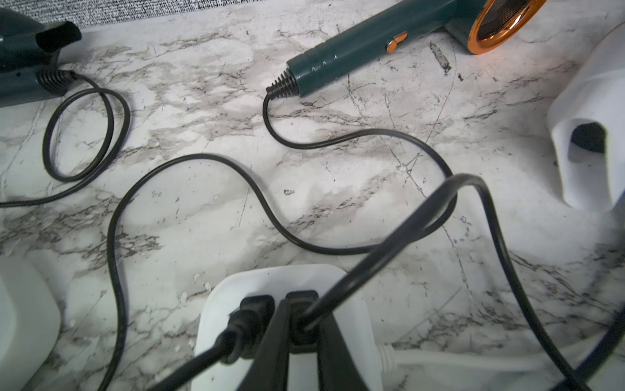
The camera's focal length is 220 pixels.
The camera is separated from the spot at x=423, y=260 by 0.154 m.
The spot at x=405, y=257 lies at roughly 0.156 m from the camera.
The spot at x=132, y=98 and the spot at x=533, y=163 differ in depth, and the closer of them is the spot at x=533, y=163.
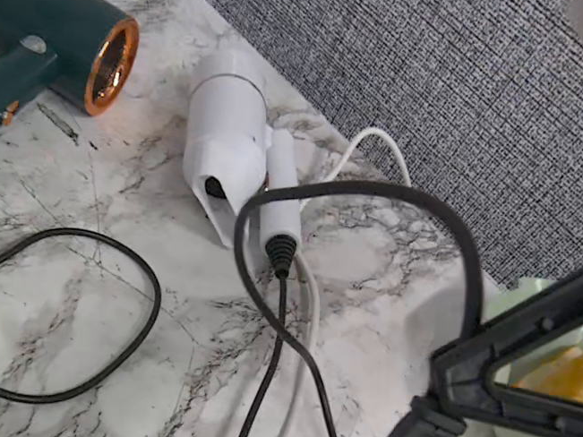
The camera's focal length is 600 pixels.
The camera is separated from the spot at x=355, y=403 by 0.415 m.
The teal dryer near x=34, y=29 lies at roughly 0.437 m from the camera.
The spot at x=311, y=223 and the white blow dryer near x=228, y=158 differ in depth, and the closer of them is the white blow dryer near x=228, y=158.
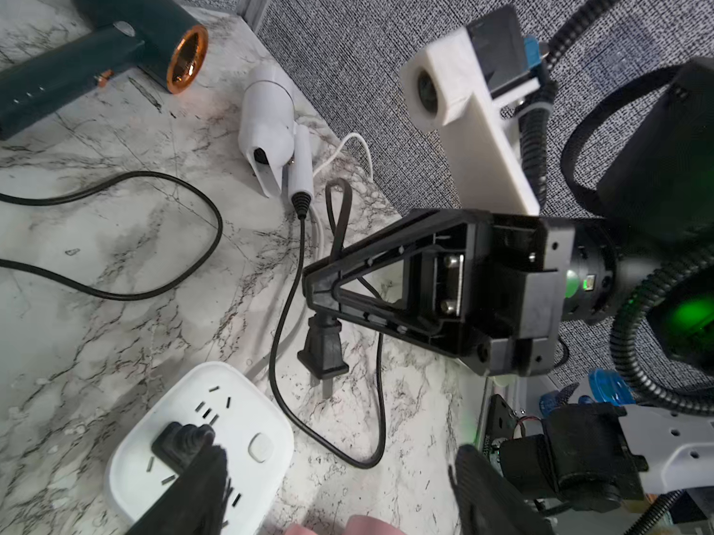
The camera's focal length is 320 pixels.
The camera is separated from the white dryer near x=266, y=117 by 0.345 m.
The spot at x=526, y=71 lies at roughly 0.140 m from the camera.
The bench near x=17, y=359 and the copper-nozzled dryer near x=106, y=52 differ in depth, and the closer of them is the bench.
